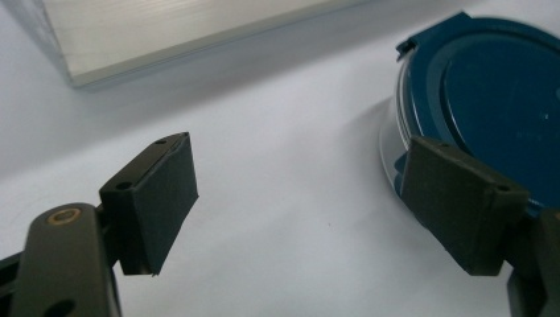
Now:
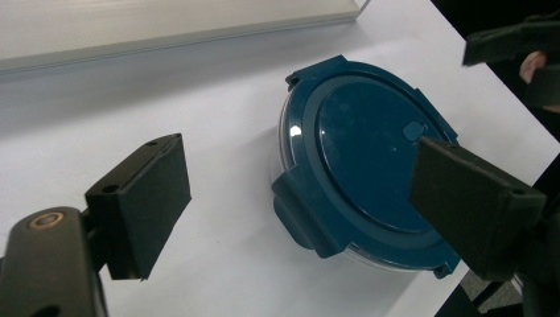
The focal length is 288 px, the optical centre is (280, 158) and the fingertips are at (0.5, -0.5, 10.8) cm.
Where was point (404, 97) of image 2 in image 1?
[552, 52]
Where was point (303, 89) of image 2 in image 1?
[422, 54]
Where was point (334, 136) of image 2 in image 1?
[466, 105]
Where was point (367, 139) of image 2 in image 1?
[508, 106]
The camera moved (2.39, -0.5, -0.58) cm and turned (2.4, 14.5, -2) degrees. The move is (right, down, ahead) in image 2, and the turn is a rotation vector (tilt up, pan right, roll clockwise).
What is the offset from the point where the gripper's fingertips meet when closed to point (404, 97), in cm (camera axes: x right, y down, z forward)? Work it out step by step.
Match in image 1: (552, 52)
Lens distortion: small
Without the rotation = (552, 52) rotated by (-2.4, -14.5, 2) degrees = (439, 89)
Parallax in x = 439 - 404 = 35 px
Pixels from centre = 439 - 280 = 159 px
Depth = (focal length * move right - pixels from centre * move ahead) / parallax = (288 * 2.39 - 159 * (-0.58)) / 35 = (688.32 - (-92.22)) / 35 = 780.54 / 35 = 22.3 cm
Right of the camera = (x - centre x) * depth / focal length = (404 - 280) * 22.3 / 288 = 9.6 cm
Down from the camera = (y - centre y) * depth / focal length = (97 - 158) * 22.3 / 288 = -4.7 cm
From the fingertips = (right, down, depth) - fingertips = (9.6, -4.7, 22.3) - (0.5, -0.5, 10.8) = (9.1, -4.2, 11.5) cm
Between the fingers? no
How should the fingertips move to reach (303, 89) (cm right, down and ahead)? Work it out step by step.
Match in image 1: (422, 54)
Lens distortion: small
Without the rotation = (422, 54) rotated by (-2.4, -14.5, 2) degrees = (342, 79)
Parallax in x = 342 - 303 = 39 px
Pixels from centre = 342 - 280 = 62 px
Depth = (focal length * move right - pixels from centre * move ahead) / parallax = (288 * 2.39 - 62 * (-0.58)) / 39 = (688.32 - (-35.96)) / 39 = 724.28 / 39 = 18.6 cm
Right of the camera = (x - centre x) * depth / focal length = (303 - 280) * 18.6 / 288 = 1.5 cm
Down from the camera = (y - centre y) * depth / focal length = (89 - 158) * 18.6 / 288 = -4.5 cm
From the fingertips = (right, down, depth) - fingertips = (1.5, -4.5, 18.6) - (0.5, -0.5, 10.8) = (1.0, -4.0, 7.8) cm
Between the fingers? no
